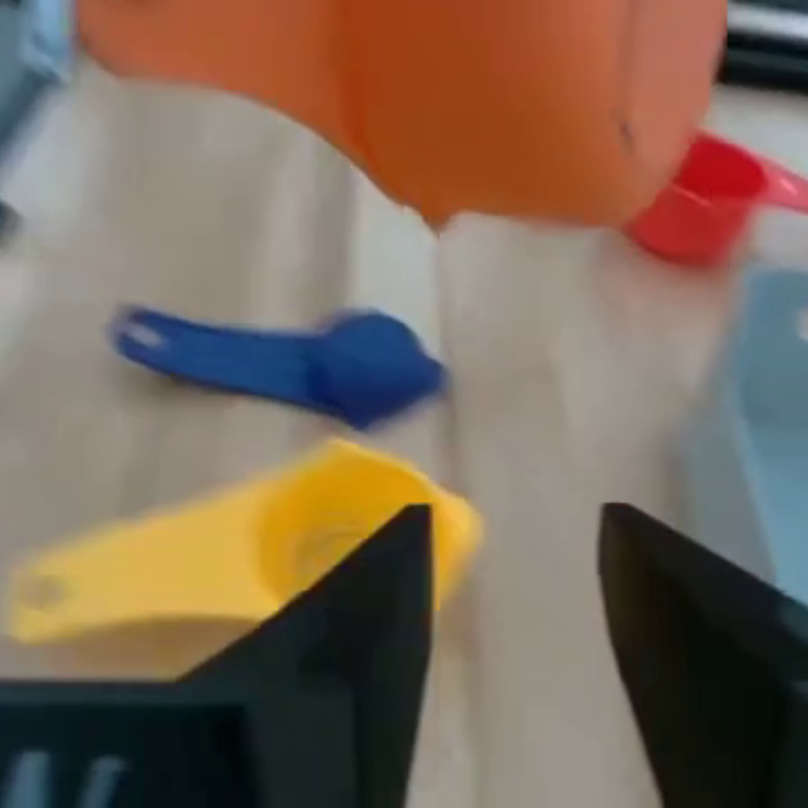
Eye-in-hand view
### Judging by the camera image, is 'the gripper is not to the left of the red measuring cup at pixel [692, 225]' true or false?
false

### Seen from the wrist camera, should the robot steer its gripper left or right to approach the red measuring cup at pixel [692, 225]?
right

